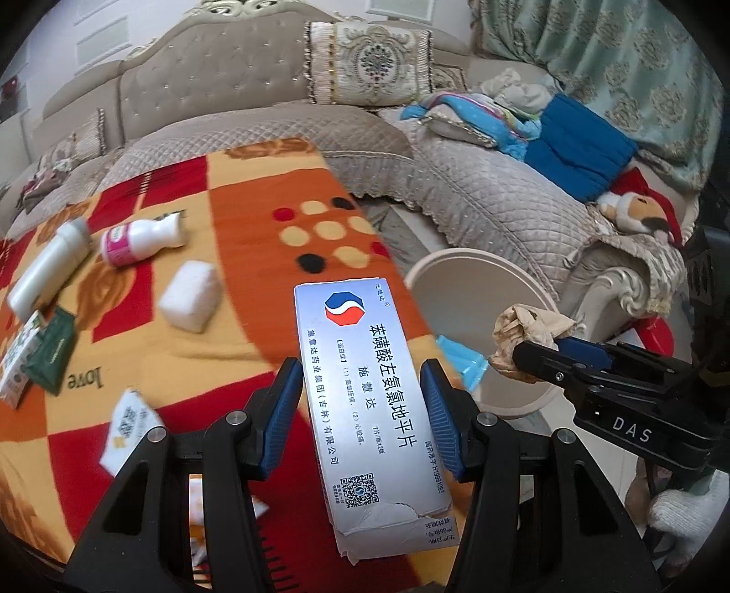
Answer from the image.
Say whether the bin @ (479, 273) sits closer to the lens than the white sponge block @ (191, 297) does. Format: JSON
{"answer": false}
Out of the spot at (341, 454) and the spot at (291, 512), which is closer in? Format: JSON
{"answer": "spot at (341, 454)"}
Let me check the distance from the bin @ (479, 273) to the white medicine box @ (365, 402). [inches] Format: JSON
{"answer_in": 15.6}
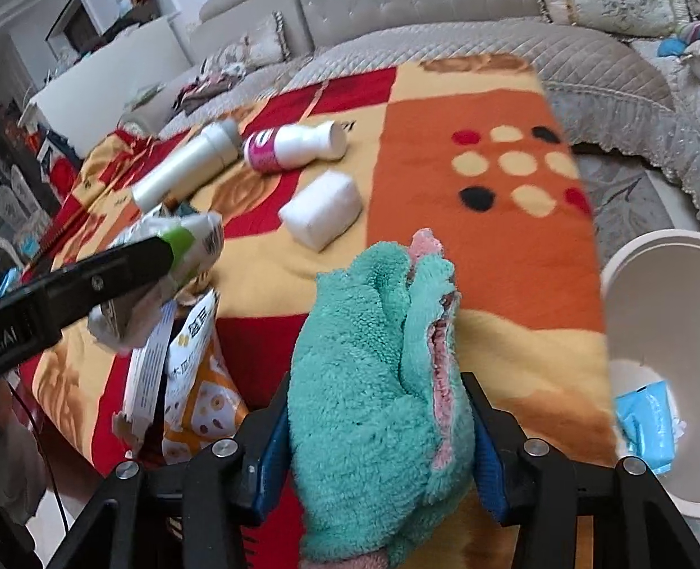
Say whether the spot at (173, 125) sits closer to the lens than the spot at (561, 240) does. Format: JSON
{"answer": false}
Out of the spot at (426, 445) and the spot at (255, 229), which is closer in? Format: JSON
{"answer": "spot at (426, 445)"}
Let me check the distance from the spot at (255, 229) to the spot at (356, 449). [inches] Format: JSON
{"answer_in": 10.8}
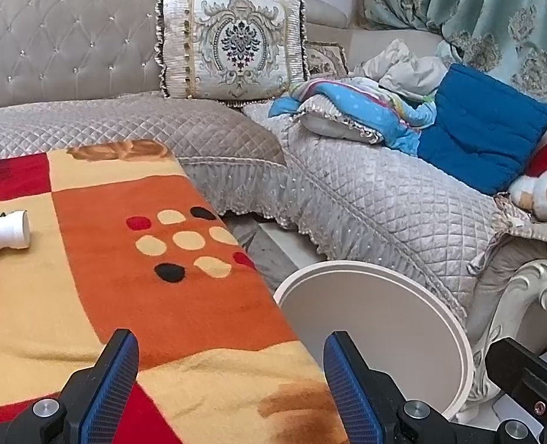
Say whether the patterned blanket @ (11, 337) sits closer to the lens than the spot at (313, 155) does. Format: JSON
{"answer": true}
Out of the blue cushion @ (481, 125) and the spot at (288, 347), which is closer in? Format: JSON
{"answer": "spot at (288, 347)"}
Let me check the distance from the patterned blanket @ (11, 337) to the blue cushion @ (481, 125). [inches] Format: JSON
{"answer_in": 51.0}
